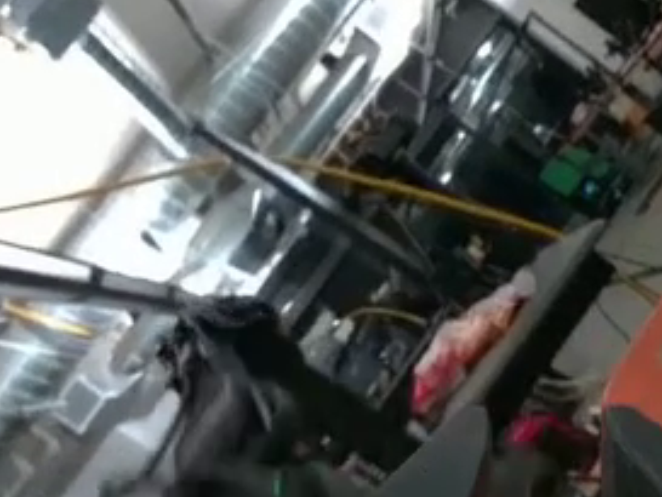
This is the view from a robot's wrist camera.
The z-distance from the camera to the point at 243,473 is 0.40 m.
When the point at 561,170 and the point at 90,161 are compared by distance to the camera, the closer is the point at 90,161.
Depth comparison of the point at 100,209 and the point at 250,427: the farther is the point at 100,209.
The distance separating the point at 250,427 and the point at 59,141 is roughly 3.85 m.
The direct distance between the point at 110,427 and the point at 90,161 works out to 1.49 m.
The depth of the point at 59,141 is 4.08 m.
